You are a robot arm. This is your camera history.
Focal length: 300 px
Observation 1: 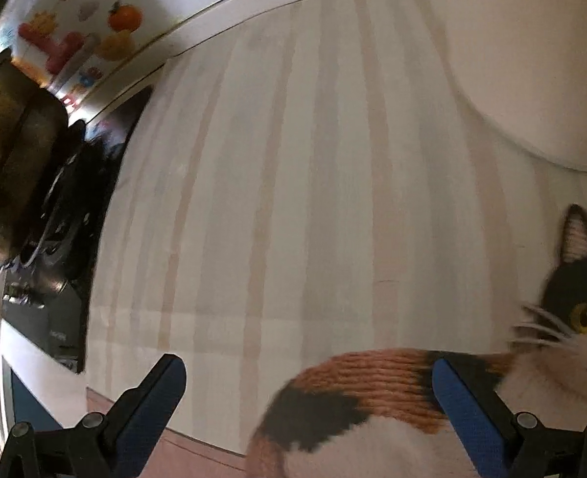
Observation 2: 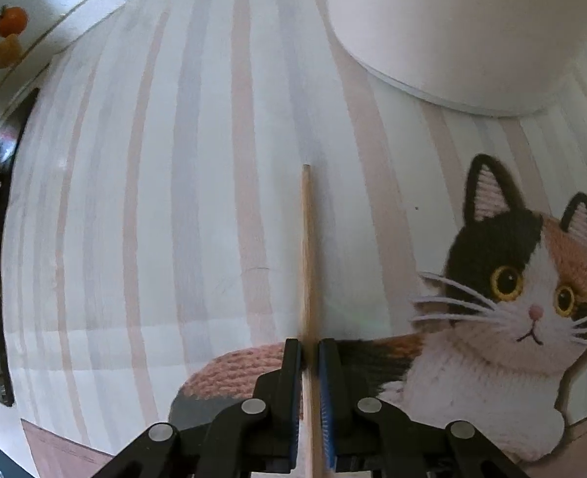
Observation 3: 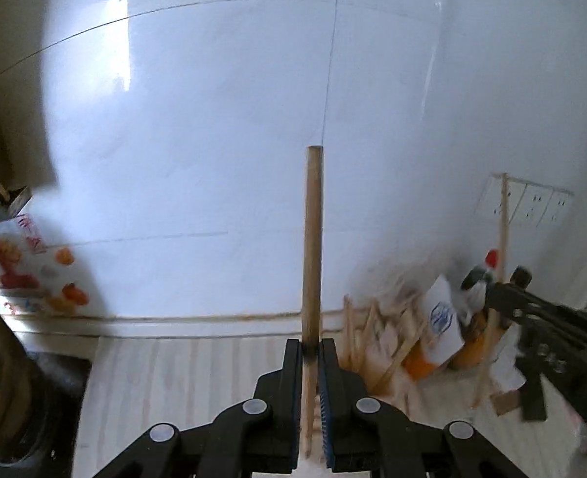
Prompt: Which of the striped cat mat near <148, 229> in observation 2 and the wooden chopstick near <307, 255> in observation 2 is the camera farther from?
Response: The striped cat mat

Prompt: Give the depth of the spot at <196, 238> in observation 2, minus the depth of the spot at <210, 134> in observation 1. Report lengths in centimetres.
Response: -10.9 cm

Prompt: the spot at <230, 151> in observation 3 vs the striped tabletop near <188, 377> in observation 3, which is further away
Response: The striped tabletop near <188, 377> in observation 3

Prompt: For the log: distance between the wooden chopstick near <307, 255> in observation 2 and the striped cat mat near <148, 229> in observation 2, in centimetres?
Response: 9.3 cm

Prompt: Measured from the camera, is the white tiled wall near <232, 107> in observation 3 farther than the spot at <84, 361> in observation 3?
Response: No

